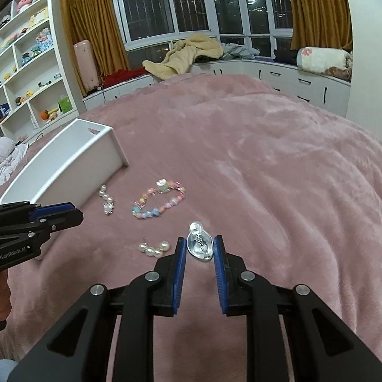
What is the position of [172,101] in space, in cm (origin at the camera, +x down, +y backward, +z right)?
(-29.8, -54.6, -6.4)

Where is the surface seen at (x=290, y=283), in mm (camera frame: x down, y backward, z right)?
(96, -149, 102)

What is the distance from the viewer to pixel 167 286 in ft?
0.23

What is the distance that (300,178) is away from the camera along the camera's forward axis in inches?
9.45

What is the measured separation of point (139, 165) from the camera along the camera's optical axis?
0.35 m

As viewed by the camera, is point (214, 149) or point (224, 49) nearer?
point (214, 149)

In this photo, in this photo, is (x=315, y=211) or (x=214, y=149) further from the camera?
(x=214, y=149)

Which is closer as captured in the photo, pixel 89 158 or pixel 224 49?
pixel 89 158

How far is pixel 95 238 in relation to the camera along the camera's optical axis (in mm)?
249

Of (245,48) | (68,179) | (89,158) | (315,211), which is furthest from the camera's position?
(245,48)

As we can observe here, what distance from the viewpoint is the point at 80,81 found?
4.120ft

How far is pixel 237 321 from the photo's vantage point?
0.14 metres

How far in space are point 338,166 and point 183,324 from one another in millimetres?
325

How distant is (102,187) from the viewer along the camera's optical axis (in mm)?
319

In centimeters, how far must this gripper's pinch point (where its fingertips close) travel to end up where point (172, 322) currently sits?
9.4

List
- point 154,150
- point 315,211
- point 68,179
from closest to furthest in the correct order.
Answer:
point 315,211 < point 68,179 < point 154,150

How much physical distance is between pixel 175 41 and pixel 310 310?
8.611ft

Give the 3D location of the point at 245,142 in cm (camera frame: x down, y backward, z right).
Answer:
(-10.0, -34.7, 11.1)

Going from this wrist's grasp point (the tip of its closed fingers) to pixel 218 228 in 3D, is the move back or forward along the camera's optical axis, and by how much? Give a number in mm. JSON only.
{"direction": "forward", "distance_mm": 91}

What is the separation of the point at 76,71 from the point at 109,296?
1.95 m

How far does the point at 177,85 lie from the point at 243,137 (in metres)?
0.41

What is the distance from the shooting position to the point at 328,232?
0.17 metres

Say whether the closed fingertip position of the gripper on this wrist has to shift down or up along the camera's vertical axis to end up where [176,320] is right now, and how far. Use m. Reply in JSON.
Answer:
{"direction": "down", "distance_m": 0.087}

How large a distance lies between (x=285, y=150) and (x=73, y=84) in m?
1.64

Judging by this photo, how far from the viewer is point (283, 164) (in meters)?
0.28

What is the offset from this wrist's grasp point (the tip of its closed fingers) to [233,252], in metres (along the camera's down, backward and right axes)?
(0.030, -0.065, 0.039)

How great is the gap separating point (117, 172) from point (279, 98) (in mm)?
552
